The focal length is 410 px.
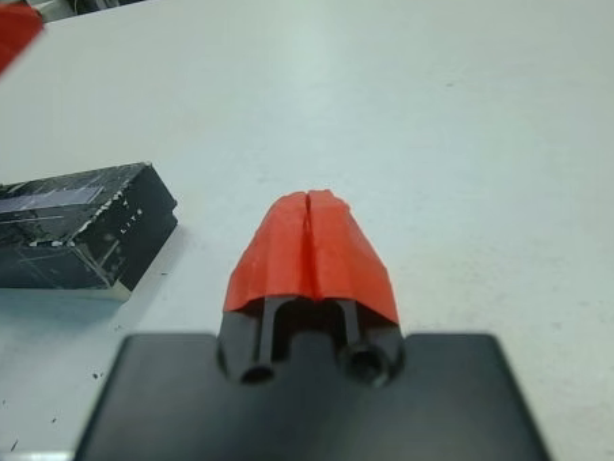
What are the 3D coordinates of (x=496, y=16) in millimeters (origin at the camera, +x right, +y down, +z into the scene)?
(126, -142, 272)

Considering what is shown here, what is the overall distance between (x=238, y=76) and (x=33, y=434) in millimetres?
261

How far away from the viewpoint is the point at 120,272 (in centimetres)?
16.2

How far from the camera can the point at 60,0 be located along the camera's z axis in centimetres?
193.8

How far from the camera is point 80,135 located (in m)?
0.31

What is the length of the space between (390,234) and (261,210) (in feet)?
0.21

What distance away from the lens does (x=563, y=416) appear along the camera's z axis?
0.10 metres

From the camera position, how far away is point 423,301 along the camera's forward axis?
13.0 centimetres

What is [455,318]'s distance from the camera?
4.81 inches

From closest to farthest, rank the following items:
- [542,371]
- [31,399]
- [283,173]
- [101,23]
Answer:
[542,371] < [31,399] < [283,173] < [101,23]

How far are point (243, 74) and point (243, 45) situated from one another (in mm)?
66

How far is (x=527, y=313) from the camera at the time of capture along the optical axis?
0.12 m

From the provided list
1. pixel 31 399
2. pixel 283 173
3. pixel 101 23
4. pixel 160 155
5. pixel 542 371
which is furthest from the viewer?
pixel 101 23

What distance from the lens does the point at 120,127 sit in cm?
29.8

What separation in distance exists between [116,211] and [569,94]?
20.9cm

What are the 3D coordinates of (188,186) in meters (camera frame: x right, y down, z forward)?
(-0.064, -0.023, 0.217)

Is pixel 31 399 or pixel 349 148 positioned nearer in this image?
pixel 31 399

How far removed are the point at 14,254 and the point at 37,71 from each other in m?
0.41

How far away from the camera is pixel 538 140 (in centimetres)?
17.3

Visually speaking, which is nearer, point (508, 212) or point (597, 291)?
point (597, 291)

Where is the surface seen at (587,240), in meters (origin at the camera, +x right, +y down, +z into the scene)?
(0.091, 0.003, 0.131)

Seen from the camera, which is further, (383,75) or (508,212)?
(383,75)

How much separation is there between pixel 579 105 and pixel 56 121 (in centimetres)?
37.1
